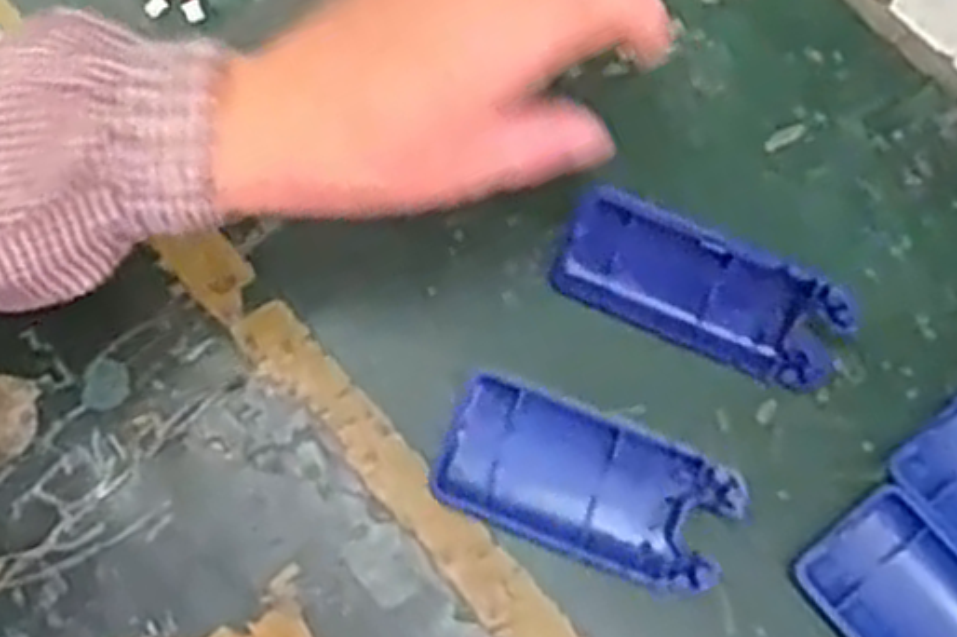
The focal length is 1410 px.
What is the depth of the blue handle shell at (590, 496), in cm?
45.4
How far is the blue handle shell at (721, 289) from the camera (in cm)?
46.7
